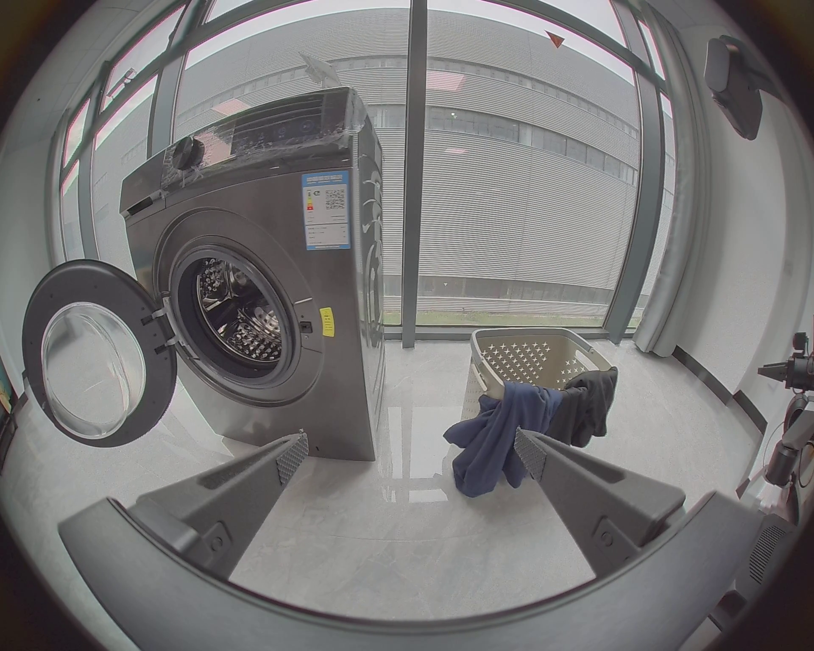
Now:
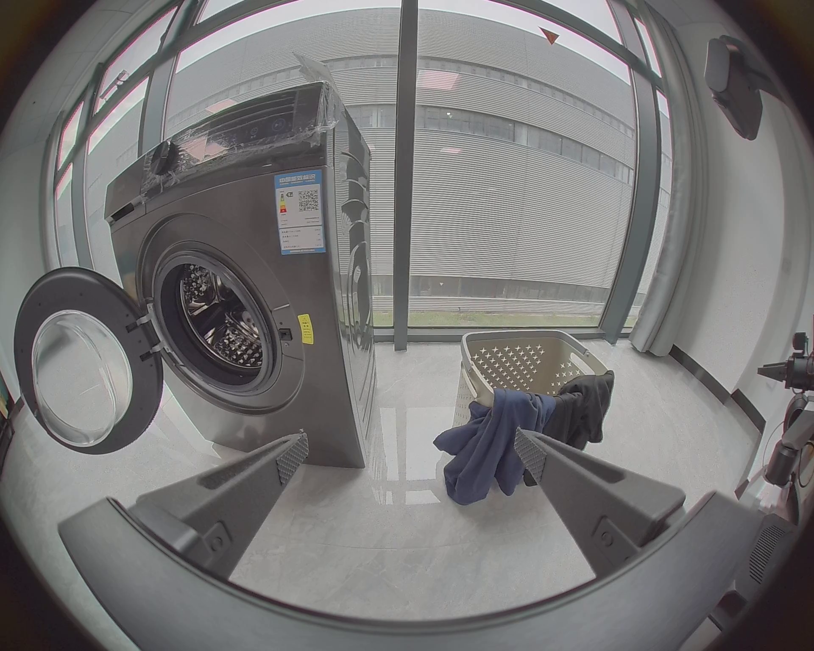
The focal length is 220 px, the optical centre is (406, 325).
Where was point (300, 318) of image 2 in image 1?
[322, 311]
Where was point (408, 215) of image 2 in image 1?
[418, 216]
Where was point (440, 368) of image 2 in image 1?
[447, 366]
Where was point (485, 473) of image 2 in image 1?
[494, 465]
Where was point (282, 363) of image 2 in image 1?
[301, 356]
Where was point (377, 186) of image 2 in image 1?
[386, 187]
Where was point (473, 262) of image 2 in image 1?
[480, 261]
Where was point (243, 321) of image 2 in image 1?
[255, 317]
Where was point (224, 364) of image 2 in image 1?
[239, 358]
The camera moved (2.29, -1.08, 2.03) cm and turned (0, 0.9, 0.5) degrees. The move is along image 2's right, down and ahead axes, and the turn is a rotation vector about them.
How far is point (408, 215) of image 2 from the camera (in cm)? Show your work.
Same point in image 1: (418, 216)
Lens distortion: small
Corrected for the turn = (418, 216) rotated by (0, -0.9, -0.5) degrees = (414, 216)
Parallax in x = 414 − 408 = 6 px, too small to triangulate
Estimated depth ≈ 84.5 cm
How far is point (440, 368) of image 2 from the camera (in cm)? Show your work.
Same point in image 1: (447, 366)
Lens distortion: small
Corrected for the turn = (447, 366) rotated by (0, -0.9, -0.5) degrees = (444, 366)
Parallax in x = 444 − 440 = 4 px, too small to triangulate
Estimated depth ≈ 102.2 cm
